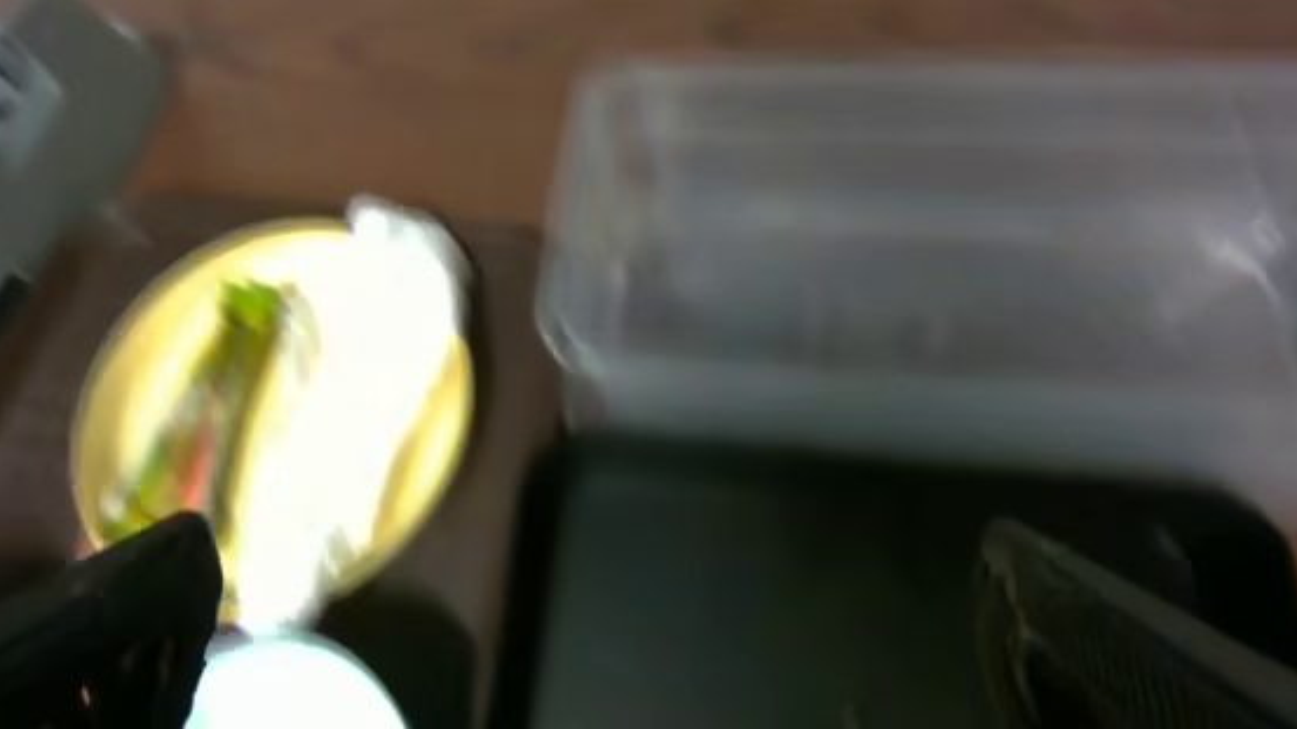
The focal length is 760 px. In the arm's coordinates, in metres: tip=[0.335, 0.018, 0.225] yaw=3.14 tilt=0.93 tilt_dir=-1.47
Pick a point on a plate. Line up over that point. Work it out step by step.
Plate: at (263, 425)
Where the gripper would land: (664, 670)
Error right in the image ≈ -0.180 m
Error up in the image ≈ 0.102 m
Image right, in the arm's axes = (cos(yaw), sin(yaw)) = (cos(3.14), sin(3.14)) = (-1.000, 0.002)
Image up, in the arm's axes = (-sin(yaw), cos(yaw)) = (-0.002, -1.000)
Move = error right * image right + error up * image up = -0.180 * (-1.000, 0.002) + 0.102 * (-0.002, -1.000) = (0.180, -0.102) m
New position = tip + move = (0.335, 0.018) + (0.180, -0.102) = (0.515, -0.084) m
Distance to move = sqrt(0.180^2 + (-0.102)^2) = 0.207 m
Already lined up (within 0.02 m)? 0.207 >= 0.02, so no
